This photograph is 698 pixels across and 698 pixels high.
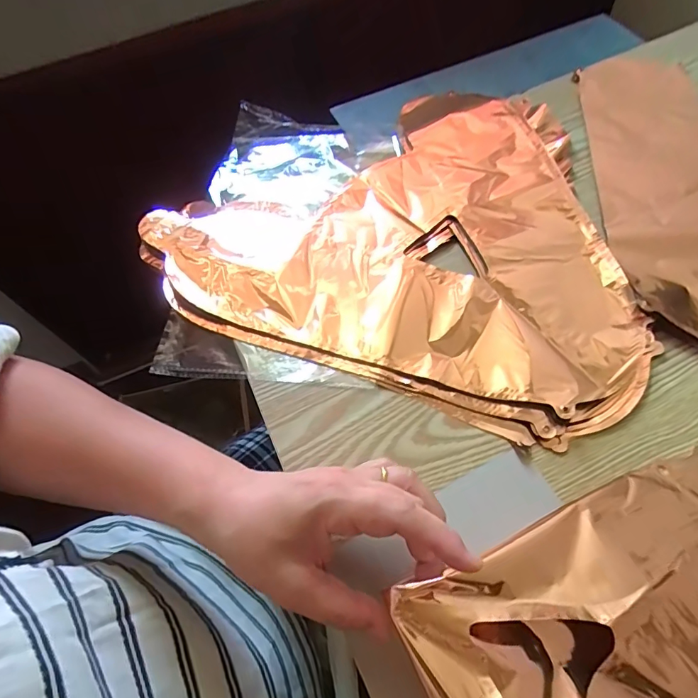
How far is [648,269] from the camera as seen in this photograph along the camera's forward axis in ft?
1.28

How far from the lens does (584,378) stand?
0.34 m

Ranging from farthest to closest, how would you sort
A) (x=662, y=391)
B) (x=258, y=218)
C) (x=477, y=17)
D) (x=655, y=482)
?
(x=477, y=17) > (x=258, y=218) > (x=662, y=391) > (x=655, y=482)

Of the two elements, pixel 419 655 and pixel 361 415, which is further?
pixel 361 415

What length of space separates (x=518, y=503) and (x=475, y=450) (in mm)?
44

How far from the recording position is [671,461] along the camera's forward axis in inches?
12.46

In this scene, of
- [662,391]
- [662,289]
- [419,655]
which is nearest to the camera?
[419,655]

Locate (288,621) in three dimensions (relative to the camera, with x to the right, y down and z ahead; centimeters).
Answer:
(-5.4, 24.3, 40.8)

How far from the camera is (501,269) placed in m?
0.40

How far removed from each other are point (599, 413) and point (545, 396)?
4.2 cm

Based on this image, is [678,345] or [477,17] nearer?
[678,345]

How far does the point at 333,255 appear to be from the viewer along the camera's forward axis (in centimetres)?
41.2

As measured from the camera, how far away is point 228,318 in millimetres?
386

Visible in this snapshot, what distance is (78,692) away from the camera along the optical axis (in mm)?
202

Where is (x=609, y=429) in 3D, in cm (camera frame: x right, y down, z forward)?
(18.8, 5.8, 32.9)

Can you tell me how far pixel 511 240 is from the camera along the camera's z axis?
1.343ft

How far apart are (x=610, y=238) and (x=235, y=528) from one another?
1.276ft

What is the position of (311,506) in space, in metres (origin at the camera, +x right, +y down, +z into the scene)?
(-0.019, 0.078, 0.226)

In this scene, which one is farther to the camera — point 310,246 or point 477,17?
point 477,17

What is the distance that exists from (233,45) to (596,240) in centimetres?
50.6

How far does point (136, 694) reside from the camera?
23.8 centimetres

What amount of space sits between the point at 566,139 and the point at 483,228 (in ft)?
0.55

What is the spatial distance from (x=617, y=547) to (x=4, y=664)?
30.3 centimetres
